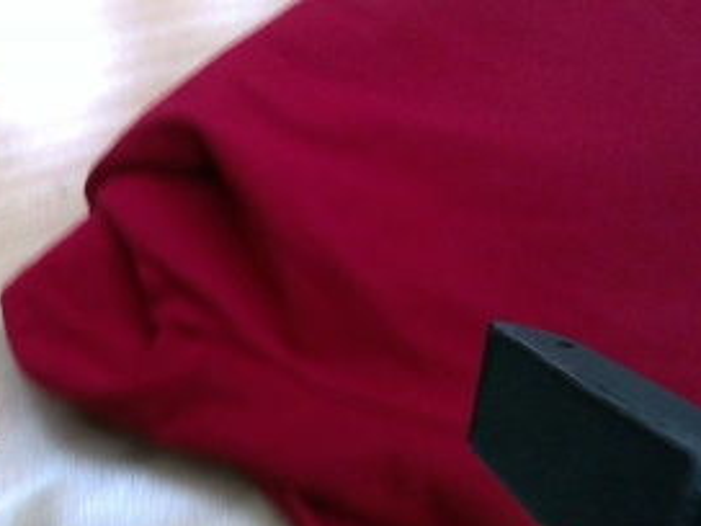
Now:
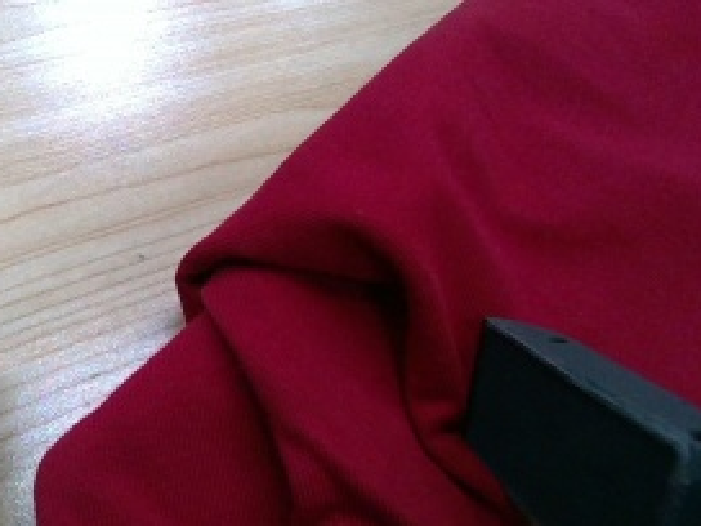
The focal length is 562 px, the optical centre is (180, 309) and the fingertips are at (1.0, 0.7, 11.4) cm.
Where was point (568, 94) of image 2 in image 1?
[328, 68]
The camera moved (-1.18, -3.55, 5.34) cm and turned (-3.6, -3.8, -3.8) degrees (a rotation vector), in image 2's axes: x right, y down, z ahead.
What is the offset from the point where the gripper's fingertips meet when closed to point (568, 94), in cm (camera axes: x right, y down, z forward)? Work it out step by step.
In image 1: (328, 68)
Lens distortion: small
Without the rotation = (328, 68) rotated by (3.6, 3.8, 3.8) degrees = (391, 32)
Shift in x = 391 − 568 = -177 px
Pixels from centre = 391 − 180 = 211 px
Depth = (focal length × move right − pixels from centre × move ahead) / shift = (562 × (-1.18) − 211 × 5.34) / (-177) = (-663.16 − 1126.74) / (-177) = -1789.9 / (-177) = 10.1 cm
Right of the camera = (x − centre x) × depth / focal length = (568 − 180) × 10.1 / 562 = 7.0 cm
Down from the camera = (y − centre y) × depth / focal length = (94 − 309) × 10.1 / 562 = -3.9 cm
Offset = (right, down, depth) − fingertips = (7.0, -3.9, 10.1) − (1.0, 0.7, 11.4) = (6.0, -4.6, -1.3) cm
Would closing now pinch that exact spot? no
